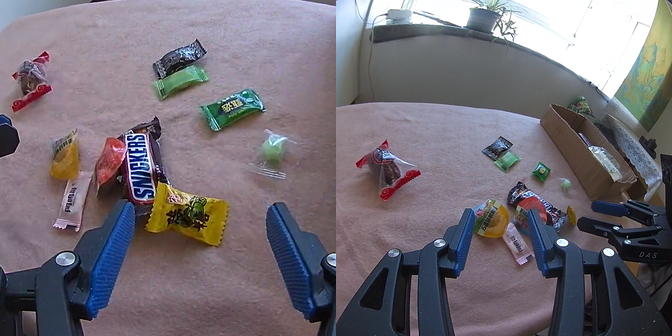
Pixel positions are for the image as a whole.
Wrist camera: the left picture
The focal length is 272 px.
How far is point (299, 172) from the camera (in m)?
0.17
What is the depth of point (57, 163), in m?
0.19
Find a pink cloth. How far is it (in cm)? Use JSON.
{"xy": [241, 300], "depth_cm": 12.9}
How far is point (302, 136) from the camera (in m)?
0.19
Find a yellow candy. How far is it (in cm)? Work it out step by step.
Pixel: (187, 214)
Edges: (183, 235), (195, 194)
Span in pixels = √((195 - 183)² + (235 - 194)²) = 43 px
True span ≈ 2.4 cm
Distance from the camera = focal length · true span / span in pixels = 272 · 2.4 / 43 = 15.2 cm
